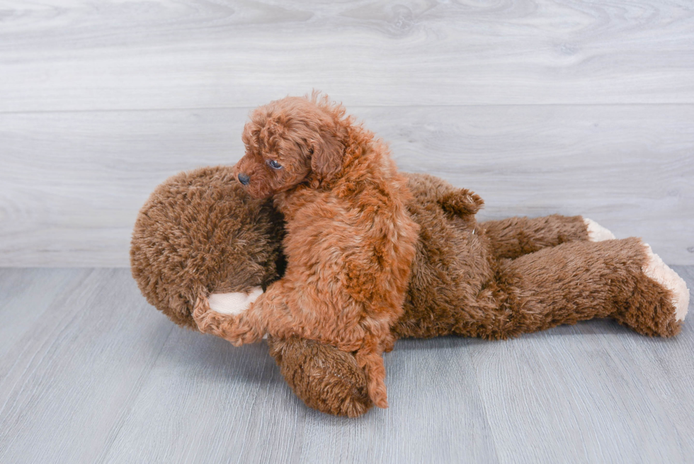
Set the gripper width for the brown teddy bear at [445, 273]: how wide is it, in centimetres? Answer in JSON.
Answer: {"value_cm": 24.9}
I'd like the real length of the brown teddy bear at [445, 273], please. (in centimetres) Answer in JSON.
Answer: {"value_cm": 58.5}
